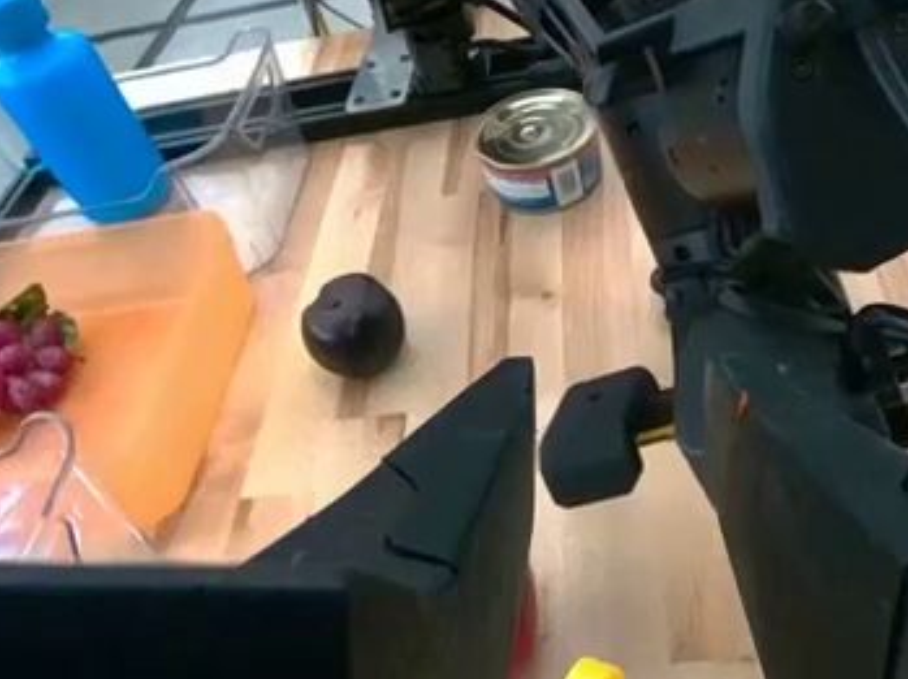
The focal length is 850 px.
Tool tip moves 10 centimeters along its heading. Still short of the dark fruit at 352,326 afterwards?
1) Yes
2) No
1) Yes
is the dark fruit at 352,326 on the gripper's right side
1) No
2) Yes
1) No
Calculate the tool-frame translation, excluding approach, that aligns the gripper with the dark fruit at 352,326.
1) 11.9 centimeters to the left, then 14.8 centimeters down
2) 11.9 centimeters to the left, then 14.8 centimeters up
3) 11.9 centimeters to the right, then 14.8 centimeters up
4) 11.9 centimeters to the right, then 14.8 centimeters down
1) 11.9 centimeters to the left, then 14.8 centimeters down
